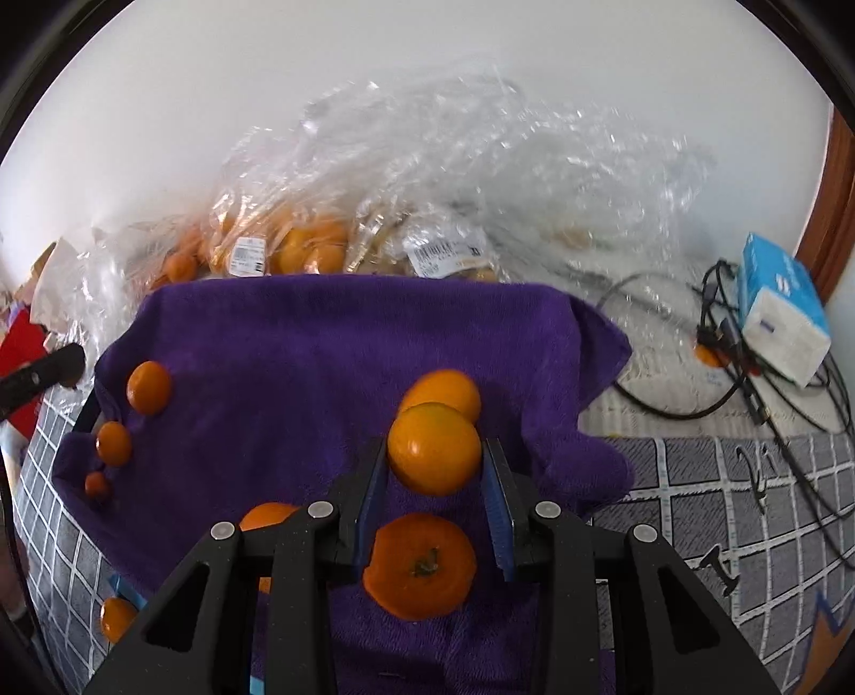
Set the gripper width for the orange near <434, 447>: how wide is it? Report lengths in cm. 3.2cm.
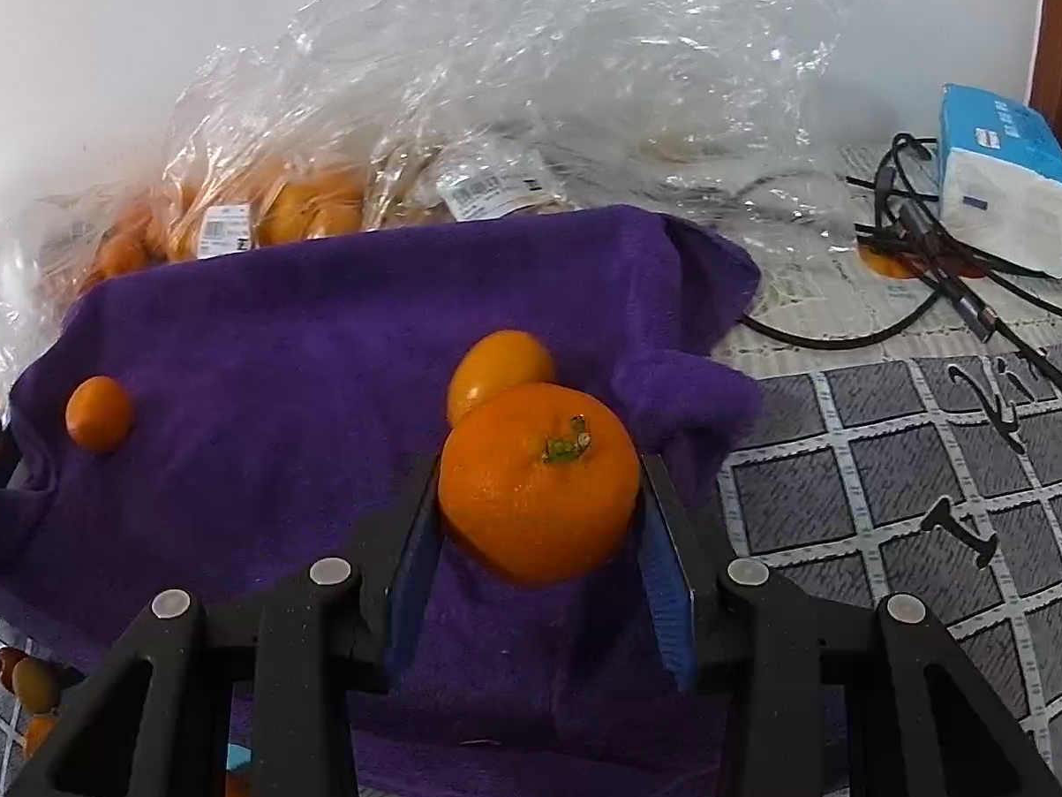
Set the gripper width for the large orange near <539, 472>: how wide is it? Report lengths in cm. 3.9cm.
